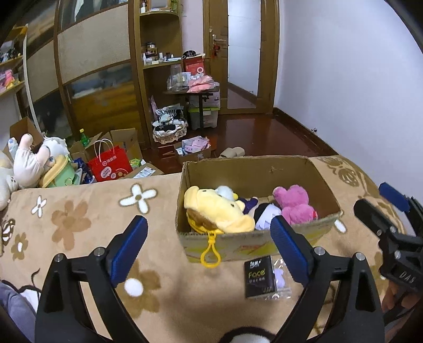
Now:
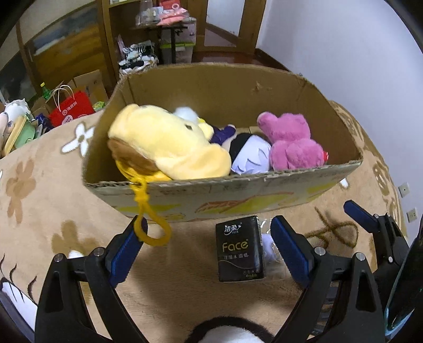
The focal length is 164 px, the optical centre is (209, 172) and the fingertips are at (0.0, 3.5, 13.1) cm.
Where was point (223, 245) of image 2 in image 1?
[249, 274]
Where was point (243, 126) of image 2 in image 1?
[264, 196]
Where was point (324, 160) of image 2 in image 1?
[313, 217]
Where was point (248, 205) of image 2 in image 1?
[266, 248]
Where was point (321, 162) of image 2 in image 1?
[311, 218]
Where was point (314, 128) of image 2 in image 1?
[312, 194]
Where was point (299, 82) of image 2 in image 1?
[302, 161]
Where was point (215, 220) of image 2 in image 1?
[244, 259]
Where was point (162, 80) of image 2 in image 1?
[209, 167]
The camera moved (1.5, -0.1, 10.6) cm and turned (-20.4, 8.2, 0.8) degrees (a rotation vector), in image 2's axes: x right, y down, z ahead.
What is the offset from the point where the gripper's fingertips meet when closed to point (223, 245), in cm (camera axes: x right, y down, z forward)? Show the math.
Same point in image 1: (249, 274)
Lens distortion: too large to triangulate
Depth ≈ 15.0 cm
Right of the camera ≈ 1.4 cm
Down from the camera ≈ 7.3 cm
Offset = (right, down, depth) − fingertips = (1.4, 7.3, 15.0) − (0.0, 3.5, 13.1) = (1.4, 3.8, 1.9) cm
If I closed now, would that point be between the fingertips? no
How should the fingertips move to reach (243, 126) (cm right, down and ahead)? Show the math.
Same point in image 1: (264, 196)
Lens distortion: too large to triangulate
Depth ≈ 24.8 cm
Right of the camera ≈ 5.5 cm
Down from the camera ≈ -7.3 cm
Offset = (right, down, depth) − fingertips = (5.5, -7.3, 24.8) − (0.0, 3.5, 13.1) = (5.5, -10.8, 11.7) cm
If I closed now, would that point be between the fingertips? no
